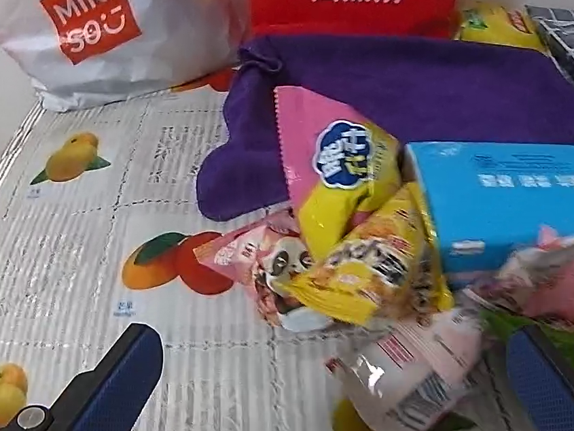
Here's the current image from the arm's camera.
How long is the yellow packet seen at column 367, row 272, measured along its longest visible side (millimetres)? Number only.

63

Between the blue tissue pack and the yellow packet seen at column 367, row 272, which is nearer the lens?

yellow packet

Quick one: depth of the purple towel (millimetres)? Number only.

419

